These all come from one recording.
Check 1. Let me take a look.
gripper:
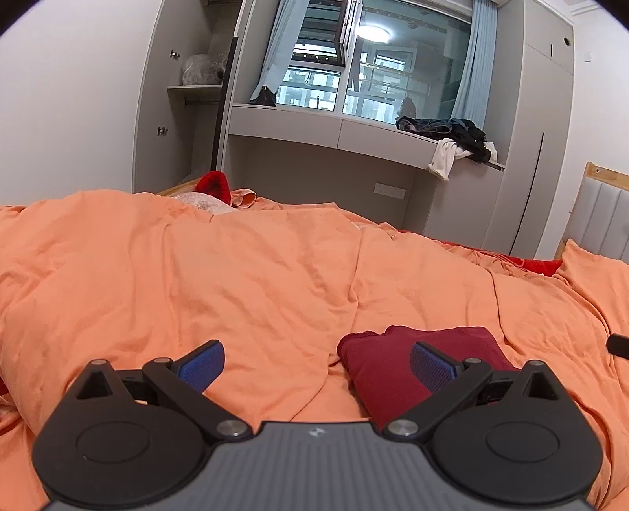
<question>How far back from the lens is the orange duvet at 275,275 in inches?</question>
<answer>20.4 inches.</answer>
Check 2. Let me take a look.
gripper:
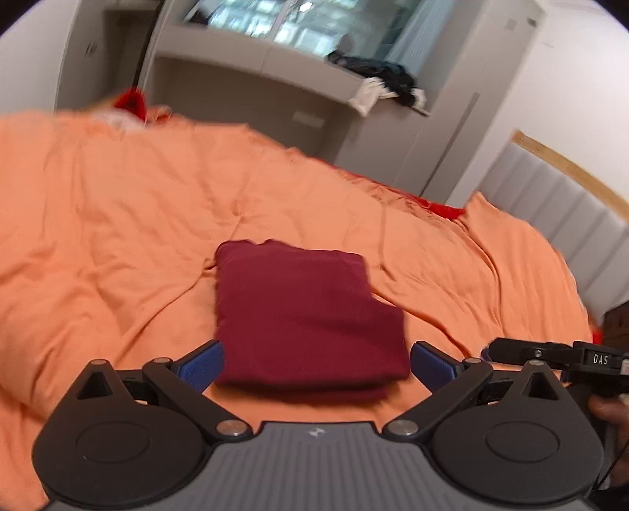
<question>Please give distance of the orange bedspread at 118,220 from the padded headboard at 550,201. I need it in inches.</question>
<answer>64.6 inches.</answer>
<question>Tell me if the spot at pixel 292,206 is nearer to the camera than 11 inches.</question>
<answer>No.</answer>
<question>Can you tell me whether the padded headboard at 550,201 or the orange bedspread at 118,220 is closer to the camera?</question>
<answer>The orange bedspread.</answer>
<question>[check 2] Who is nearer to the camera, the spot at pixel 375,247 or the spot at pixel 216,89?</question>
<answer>The spot at pixel 375,247.</answer>
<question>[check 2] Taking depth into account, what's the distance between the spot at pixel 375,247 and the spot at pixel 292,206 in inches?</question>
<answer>7.8 inches.</answer>
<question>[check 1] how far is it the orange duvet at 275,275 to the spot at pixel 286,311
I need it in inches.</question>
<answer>4.3 inches.</answer>
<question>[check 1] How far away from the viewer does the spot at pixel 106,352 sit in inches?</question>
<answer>9.6 inches.</answer>
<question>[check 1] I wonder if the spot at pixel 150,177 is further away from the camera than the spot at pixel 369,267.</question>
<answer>Yes.</answer>
